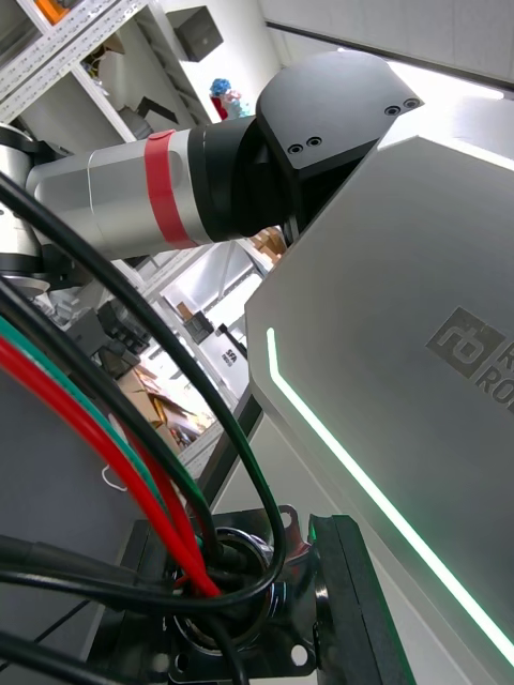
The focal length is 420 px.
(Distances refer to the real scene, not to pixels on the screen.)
What distance is there between the spot at pixel [169, 505] and the spot at pixel [149, 81]? Tell me briefly.
Roughly 3.14 m in a straight line.
Which has the lower depth value, the spot at pixel [448, 320] or the spot at pixel [149, 81]? Answer in a sentence.
The nearer one is the spot at pixel [448, 320].
How far away does the spot at pixel [45, 108] sit from the point where this was shot? Tell me briefly.
Depth: 2.44 m.
Which has the lower depth value, the spot at pixel [169, 505] or the spot at pixel [431, 81]? Tell me briefly.
Looks like the spot at pixel [169, 505].
Find the distance between the spot at pixel [303, 49] and the camera. Tell me briefly.
Approximately 3.00 m.
